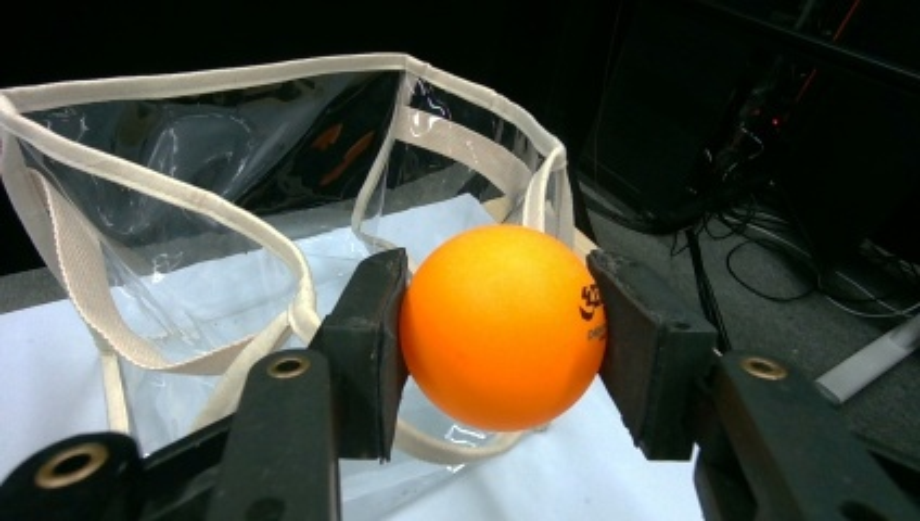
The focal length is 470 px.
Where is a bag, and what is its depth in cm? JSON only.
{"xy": [272, 155], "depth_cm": 31.1}
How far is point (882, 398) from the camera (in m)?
1.181
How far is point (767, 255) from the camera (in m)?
1.560
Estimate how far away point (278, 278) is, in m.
0.414
